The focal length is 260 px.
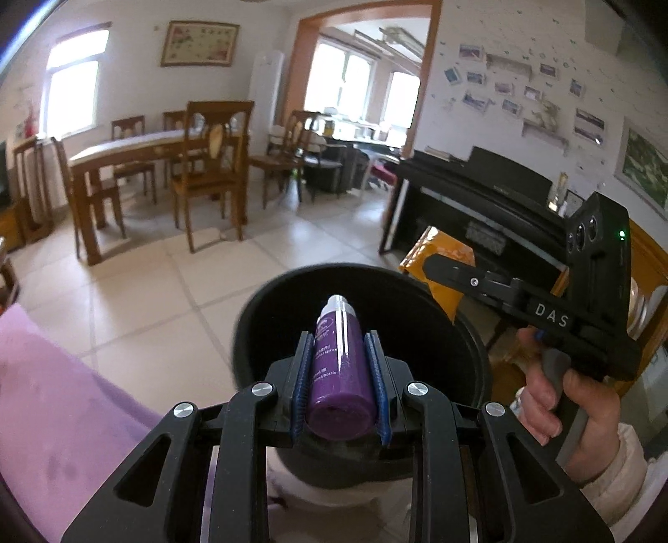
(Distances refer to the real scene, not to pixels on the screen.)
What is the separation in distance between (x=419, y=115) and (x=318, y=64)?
90.70 inches

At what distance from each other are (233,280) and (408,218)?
1.241 metres

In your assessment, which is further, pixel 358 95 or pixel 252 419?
pixel 358 95

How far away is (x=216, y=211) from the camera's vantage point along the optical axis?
2.023m

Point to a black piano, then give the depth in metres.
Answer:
[479, 195], 1.204 metres

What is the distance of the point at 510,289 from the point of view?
0.108m

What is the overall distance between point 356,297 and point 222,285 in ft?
3.758

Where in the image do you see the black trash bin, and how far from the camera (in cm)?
(267, 309), 27.0 cm

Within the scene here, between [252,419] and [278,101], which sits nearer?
[252,419]

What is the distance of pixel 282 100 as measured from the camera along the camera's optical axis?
2.650 metres

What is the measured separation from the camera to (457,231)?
1.469 meters

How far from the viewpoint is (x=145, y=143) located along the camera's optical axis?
112.3cm

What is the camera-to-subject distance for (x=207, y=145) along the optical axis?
4.061ft

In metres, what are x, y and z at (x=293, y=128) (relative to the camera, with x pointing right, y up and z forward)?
(-0.410, 1.505, 2.219)

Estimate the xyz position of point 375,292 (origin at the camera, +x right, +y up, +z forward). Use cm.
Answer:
(5.4, -1.6, 34.9)

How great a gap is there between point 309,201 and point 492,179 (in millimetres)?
1814

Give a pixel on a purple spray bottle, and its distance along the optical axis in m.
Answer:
[338, 371], 0.090 m

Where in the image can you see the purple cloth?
[54,402]

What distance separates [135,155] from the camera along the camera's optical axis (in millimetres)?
1077

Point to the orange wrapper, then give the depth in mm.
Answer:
(421,251), 182 mm

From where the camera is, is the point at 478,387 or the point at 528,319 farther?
the point at 478,387

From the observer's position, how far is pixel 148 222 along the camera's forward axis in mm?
1721
